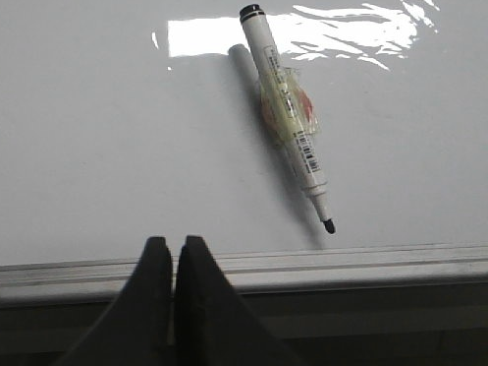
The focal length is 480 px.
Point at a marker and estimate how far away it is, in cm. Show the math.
Position in the image: (295, 138)
Endpoints: (246, 6), (331, 233)
Apparent size = √((331 - 246)² + (233 - 6)²) = 242 px
Physical size ≈ 13.8 cm
Depth = focal length × physical size / apparent size = 480 × 13.8 / 242 = 27.4 cm
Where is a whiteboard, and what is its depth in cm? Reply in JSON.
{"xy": [59, 111], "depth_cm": 29.2}
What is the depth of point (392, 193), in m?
0.29
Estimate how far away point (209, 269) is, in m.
0.10
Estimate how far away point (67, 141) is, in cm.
28.7
